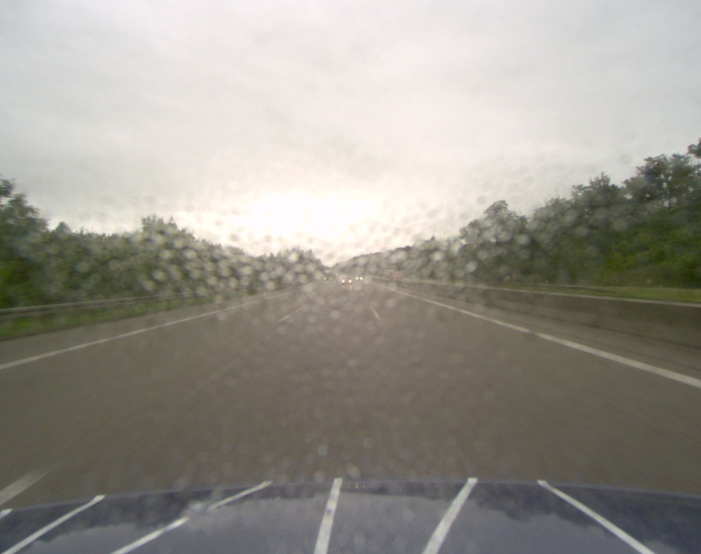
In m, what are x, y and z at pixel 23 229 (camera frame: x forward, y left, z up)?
(21.82, 18.50, 2.67)

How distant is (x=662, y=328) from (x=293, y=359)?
8028 millimetres

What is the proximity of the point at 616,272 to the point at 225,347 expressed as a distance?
81.0 metres

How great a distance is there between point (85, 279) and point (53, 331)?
9836mm

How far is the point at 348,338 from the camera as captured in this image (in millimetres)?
10736

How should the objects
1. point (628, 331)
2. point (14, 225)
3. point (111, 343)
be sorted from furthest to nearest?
point (14, 225) > point (111, 343) > point (628, 331)

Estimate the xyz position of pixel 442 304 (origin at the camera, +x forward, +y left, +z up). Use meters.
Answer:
(21.20, -4.80, -1.46)

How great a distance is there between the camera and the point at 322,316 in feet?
54.4

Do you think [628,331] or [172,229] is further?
[172,229]

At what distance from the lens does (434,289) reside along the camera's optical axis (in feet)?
108

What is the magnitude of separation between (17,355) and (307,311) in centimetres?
1174

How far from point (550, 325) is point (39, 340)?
49.7 feet

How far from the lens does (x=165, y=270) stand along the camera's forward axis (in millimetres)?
31660

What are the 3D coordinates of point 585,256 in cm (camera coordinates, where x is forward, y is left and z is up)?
(7829, -4515, 399)

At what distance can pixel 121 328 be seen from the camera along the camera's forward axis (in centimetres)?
1386

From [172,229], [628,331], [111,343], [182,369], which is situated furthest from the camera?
[172,229]

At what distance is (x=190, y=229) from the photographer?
39.8 metres

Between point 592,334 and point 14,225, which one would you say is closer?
point 592,334

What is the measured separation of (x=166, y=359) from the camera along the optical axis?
8304mm

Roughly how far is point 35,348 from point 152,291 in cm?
1709

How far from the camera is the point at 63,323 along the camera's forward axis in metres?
14.6

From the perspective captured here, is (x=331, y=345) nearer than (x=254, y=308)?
Yes

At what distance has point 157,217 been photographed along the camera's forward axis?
1331 inches
